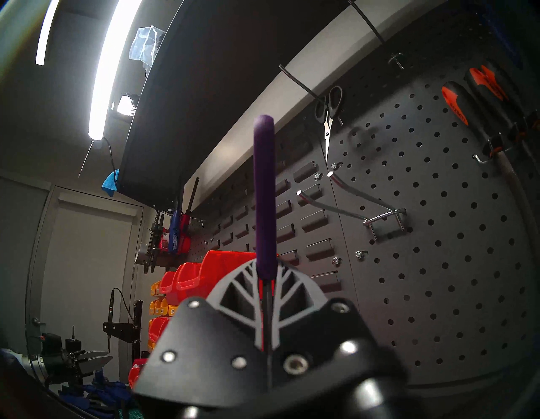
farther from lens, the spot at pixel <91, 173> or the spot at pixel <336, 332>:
The spot at pixel <91, 173>.
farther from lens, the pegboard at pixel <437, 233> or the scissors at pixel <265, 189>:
The pegboard.
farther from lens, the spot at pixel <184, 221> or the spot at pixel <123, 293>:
The spot at pixel <123, 293>.
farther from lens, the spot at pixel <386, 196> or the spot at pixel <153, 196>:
The spot at pixel <153, 196>.
